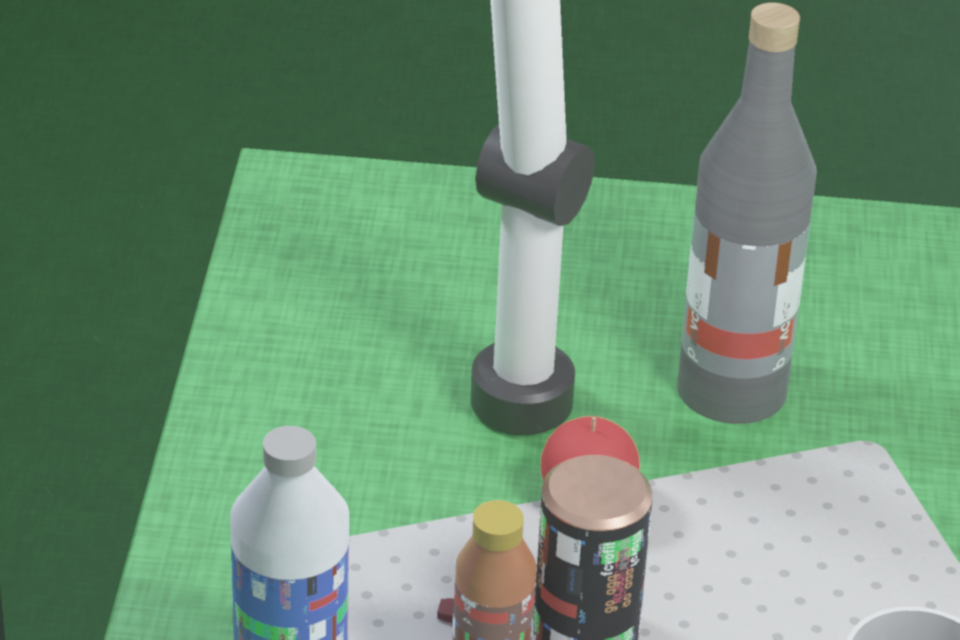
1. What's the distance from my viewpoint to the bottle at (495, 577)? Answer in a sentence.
From where the picture was taken, the bottle at (495, 577) is about 5.5 feet away.
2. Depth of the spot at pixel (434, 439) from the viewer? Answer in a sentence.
The camera's distance to the spot at pixel (434, 439) comes out to 6.3 feet.
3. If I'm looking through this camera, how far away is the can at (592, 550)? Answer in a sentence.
Seen from the camera, the can at (592, 550) lies at a depth of 5.6 feet.
